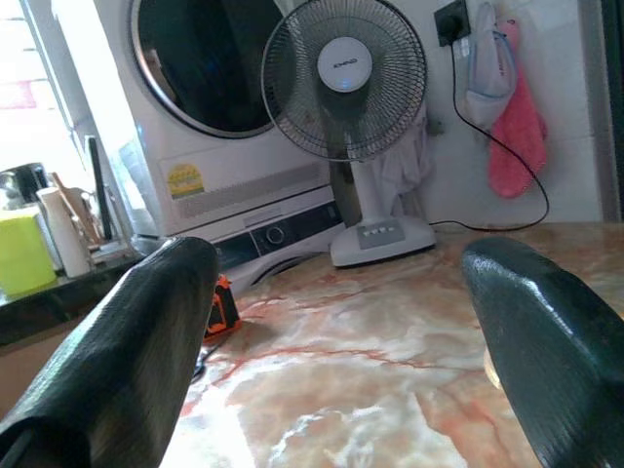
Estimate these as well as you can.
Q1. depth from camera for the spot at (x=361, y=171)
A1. 91.1 centimeters.

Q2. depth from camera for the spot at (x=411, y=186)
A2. 108.9 centimeters.

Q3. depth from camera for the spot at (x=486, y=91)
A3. 82.8 centimeters.

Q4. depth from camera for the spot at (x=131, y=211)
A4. 130.9 centimeters.

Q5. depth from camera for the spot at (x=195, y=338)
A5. 8.6 centimeters.

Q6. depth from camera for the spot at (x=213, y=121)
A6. 101.8 centimeters.

